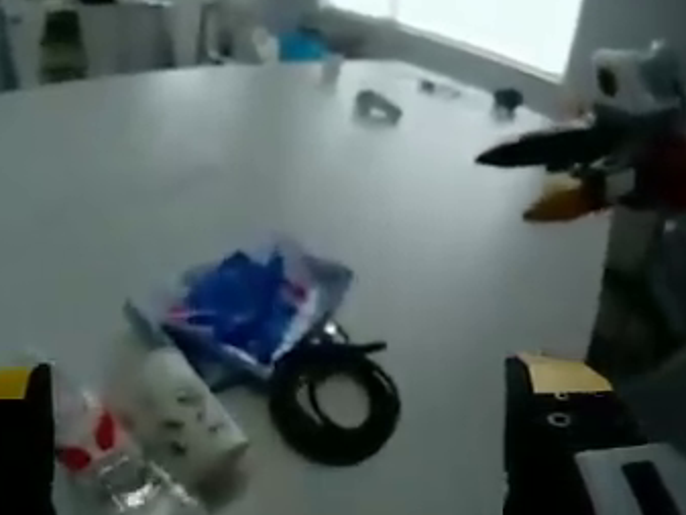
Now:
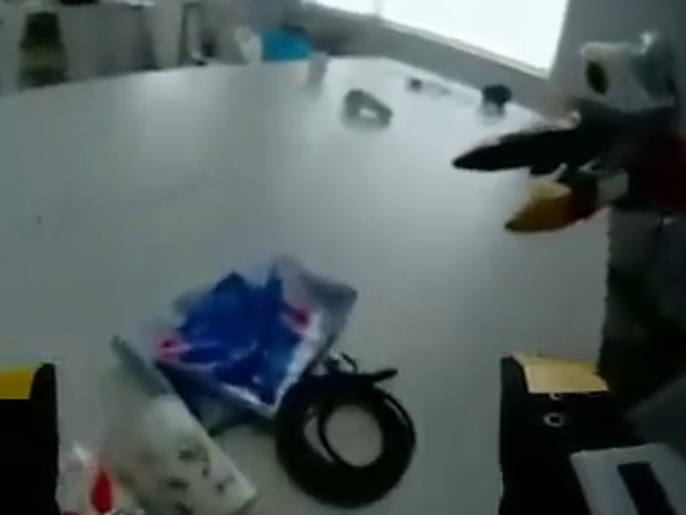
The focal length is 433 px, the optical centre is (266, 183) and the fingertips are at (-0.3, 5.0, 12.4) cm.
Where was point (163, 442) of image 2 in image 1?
[163, 388]
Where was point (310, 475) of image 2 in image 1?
[300, 435]
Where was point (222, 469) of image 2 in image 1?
[216, 414]
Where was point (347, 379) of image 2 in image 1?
[339, 350]
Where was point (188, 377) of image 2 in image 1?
[190, 339]
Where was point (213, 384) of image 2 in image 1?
[213, 345]
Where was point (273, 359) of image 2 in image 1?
[271, 327]
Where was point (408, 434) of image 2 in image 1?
[393, 402]
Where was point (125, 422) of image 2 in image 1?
[128, 369]
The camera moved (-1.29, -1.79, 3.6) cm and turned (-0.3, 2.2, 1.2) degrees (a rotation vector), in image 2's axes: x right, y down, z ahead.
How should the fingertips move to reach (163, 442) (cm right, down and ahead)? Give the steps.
In image 1: (163, 388)
Lens distortion: too large to triangulate
Depth ≈ 20.8 cm
Right of the camera ≈ -5.8 cm
Down from the camera ≈ 14.7 cm
From the fingertips = (right, down, depth) - fingertips = (-5.8, 14.7, 20.8) - (-0.3, 5.0, 12.4) = (-5.5, 9.7, 8.4) cm
Would closing now pinch that exact spot? no
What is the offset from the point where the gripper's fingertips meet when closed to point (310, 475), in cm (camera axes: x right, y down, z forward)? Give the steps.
In image 1: (300, 435)
Lens distortion: too large to triangulate
Depth ≈ 25.1 cm
Right of the camera ≈ 3.1 cm
Down from the camera ≈ 20.4 cm
From the fingertips = (right, down, depth) - fingertips = (3.1, 20.4, 25.1) - (-0.3, 5.0, 12.4) = (3.4, 15.4, 12.7) cm
Would closing now pinch that exact spot? no
